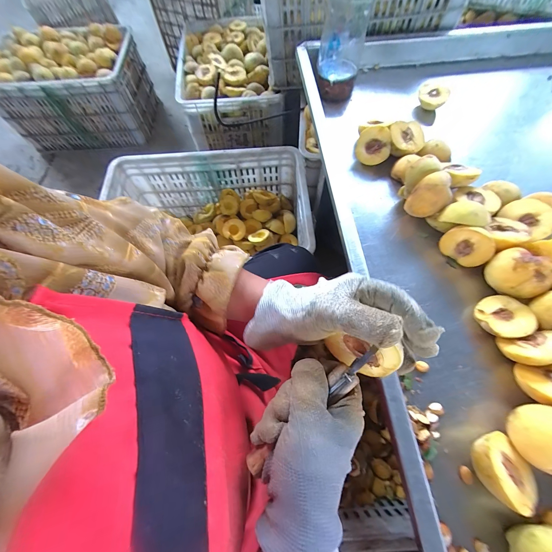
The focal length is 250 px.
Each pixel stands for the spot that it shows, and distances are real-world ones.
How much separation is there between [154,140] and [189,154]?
23.61 inches

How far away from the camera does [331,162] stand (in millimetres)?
511

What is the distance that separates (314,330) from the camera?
0.205 m

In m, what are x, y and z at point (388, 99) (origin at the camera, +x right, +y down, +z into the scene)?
(0.266, -0.417, 0.592)

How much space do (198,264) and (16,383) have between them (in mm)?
167

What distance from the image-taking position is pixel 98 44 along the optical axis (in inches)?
38.45

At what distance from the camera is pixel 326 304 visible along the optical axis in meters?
0.198

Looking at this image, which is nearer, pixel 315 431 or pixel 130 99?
pixel 315 431

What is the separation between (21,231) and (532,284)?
522 millimetres

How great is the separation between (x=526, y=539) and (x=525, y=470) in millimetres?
61

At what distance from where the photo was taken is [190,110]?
0.825 metres

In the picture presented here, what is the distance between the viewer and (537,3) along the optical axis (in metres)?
0.925

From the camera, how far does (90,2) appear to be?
1.201 meters

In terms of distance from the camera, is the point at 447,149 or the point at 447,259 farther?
the point at 447,149

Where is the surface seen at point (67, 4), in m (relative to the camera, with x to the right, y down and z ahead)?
(-1.030, -1.344, 1.237)

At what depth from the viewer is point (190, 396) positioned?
17.3cm

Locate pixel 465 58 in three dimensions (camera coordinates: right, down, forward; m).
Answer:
(0.482, -0.555, 0.638)

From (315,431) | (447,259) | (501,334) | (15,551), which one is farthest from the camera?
(447,259)

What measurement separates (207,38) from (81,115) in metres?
0.581

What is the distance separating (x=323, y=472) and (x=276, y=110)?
968mm

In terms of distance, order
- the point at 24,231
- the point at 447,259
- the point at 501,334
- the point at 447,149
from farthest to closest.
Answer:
the point at 447,149 > the point at 447,259 > the point at 501,334 > the point at 24,231

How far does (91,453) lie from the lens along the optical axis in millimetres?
120

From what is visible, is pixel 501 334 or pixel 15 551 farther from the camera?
pixel 501 334
